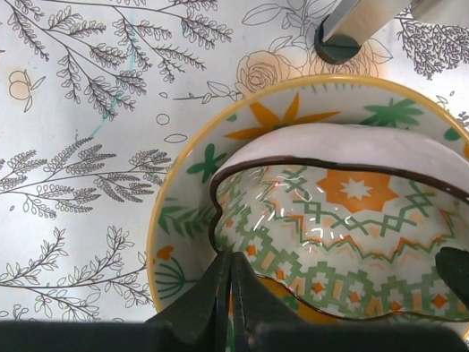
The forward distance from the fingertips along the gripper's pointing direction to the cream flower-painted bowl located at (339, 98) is 1.9 cm.
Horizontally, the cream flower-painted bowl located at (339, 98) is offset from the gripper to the right.
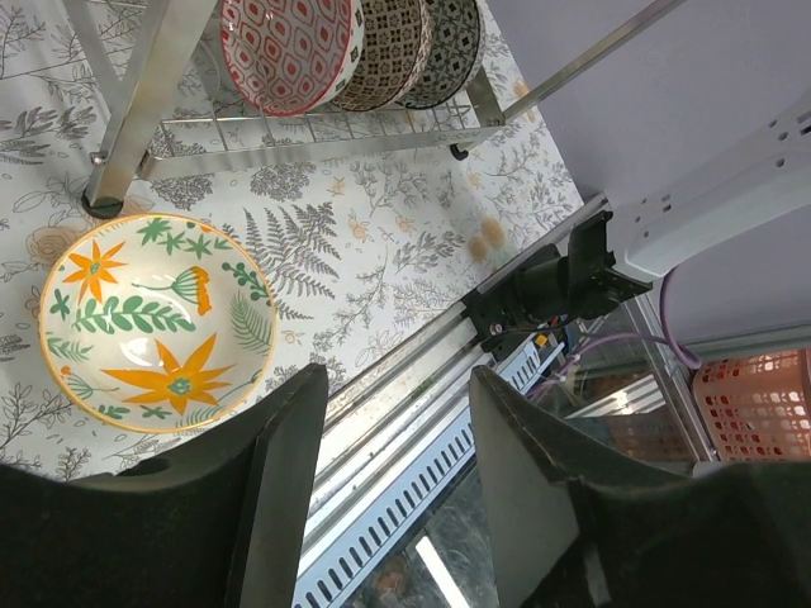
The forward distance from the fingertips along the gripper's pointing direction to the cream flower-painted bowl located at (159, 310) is 11.8 cm.
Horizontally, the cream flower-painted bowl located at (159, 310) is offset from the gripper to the left.
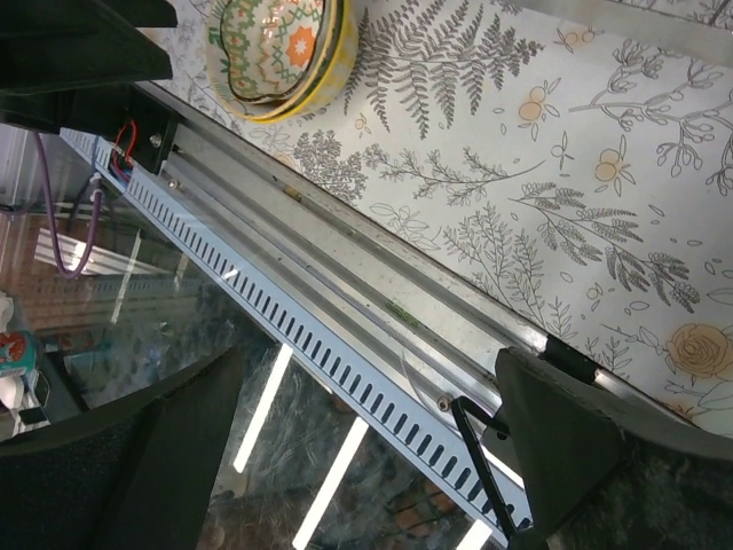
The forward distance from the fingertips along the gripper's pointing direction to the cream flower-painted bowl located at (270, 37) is 27.7 cm.
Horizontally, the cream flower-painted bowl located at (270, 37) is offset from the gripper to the left.
